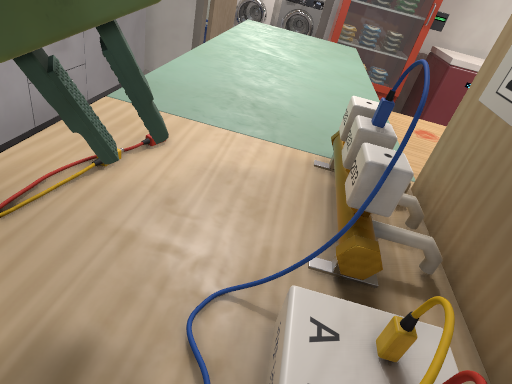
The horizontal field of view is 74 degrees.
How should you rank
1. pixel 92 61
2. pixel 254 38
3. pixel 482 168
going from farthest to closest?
1. pixel 92 61
2. pixel 254 38
3. pixel 482 168

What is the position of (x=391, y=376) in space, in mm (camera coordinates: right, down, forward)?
(81, 110, 200)

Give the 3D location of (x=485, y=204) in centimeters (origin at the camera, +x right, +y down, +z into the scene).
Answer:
(22.7, 1.2, 33.4)

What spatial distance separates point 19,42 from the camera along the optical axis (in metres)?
0.155

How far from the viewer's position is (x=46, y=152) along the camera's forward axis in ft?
1.285

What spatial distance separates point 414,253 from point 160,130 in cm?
31.4

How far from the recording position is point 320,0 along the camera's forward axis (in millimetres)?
4630

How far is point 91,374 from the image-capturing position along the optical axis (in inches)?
8.35

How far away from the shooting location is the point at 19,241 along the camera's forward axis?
0.282 m

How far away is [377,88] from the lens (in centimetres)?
247.7

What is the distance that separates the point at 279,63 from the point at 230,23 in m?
2.979

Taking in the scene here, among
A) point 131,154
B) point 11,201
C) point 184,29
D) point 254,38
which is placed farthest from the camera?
point 184,29

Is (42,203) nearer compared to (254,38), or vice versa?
(42,203)

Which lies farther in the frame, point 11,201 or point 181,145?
point 181,145

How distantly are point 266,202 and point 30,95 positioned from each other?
6.209ft

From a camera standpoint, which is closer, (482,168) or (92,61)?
(482,168)

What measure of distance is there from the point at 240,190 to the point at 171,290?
0.169m

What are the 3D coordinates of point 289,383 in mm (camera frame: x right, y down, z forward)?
(18, 104, 184)

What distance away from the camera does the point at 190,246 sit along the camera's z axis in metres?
0.320

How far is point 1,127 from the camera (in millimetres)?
1648

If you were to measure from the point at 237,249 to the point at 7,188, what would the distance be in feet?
0.764

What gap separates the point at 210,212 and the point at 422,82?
2.659m

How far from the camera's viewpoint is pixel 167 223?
0.339m
